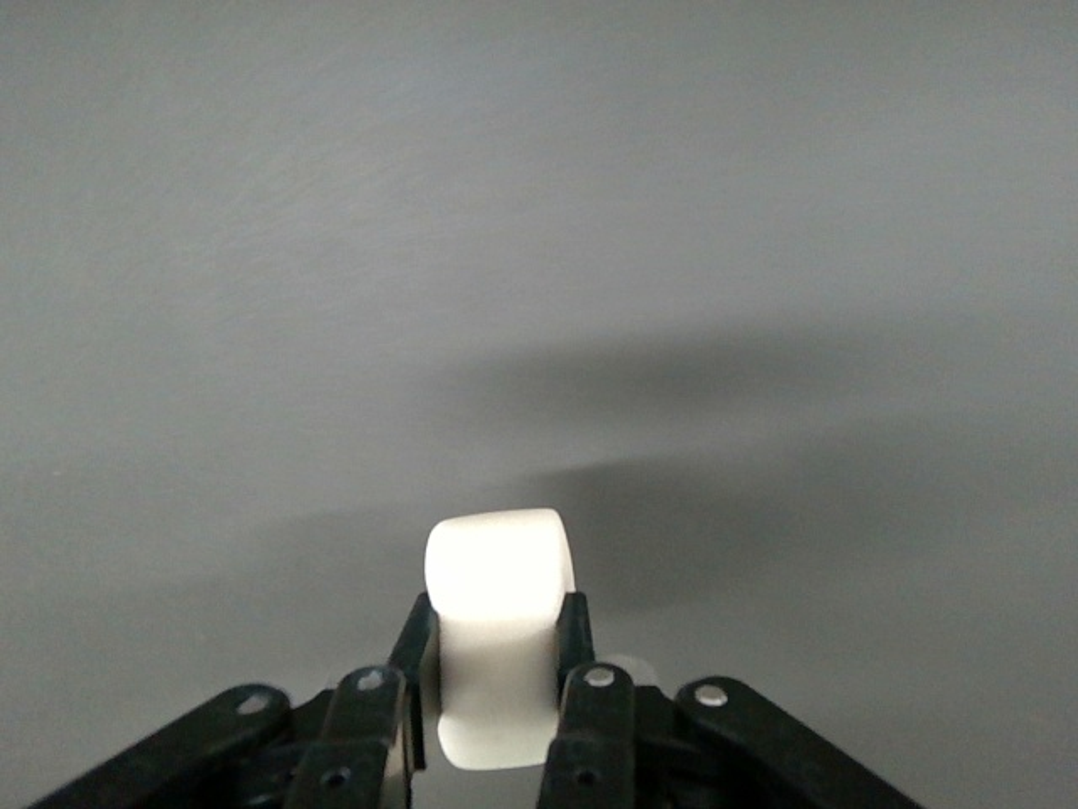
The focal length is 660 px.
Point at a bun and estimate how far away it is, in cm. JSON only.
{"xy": [494, 582], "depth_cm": 14.9}
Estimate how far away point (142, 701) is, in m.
0.280
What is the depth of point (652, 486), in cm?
26.9
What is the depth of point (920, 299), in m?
0.257
